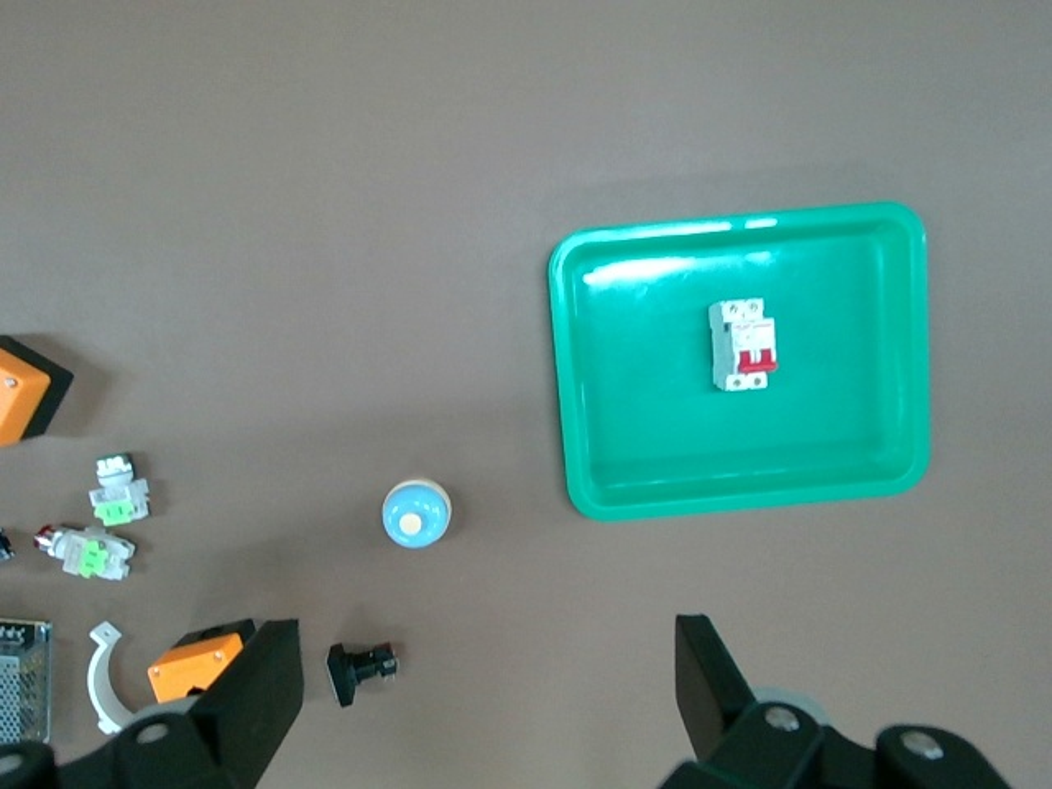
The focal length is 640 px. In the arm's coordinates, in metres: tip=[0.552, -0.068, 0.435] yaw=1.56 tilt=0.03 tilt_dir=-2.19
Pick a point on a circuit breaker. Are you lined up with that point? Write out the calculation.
Circuit breaker: pixel (743, 342)
Where the gripper would land: (523, 413)
Error right in the image ≈ 0.185 m
Error up in the image ≈ 0.066 m
Image right, in the arm's axes = (cos(yaw), sin(yaw)) = (cos(1.56), sin(1.56)) = (0.011, 1.000)
Image up, in the arm's axes = (-sin(yaw), cos(yaw)) = (-1.000, 0.011)
Move = error right × image right + error up × image up = 0.185 × (0.011, 1.000) + 0.066 × (-1.000, 0.011) = (-0.064, 0.186) m
Goal = tip + move = (0.552, -0.068) + (-0.064, 0.186) = (0.488, 0.118) m
Distance to move = √((-0.064)² + 0.186²) = 0.197 m
Lined up (within 0.02 m)? 0.197 ≥ 0.02, so no
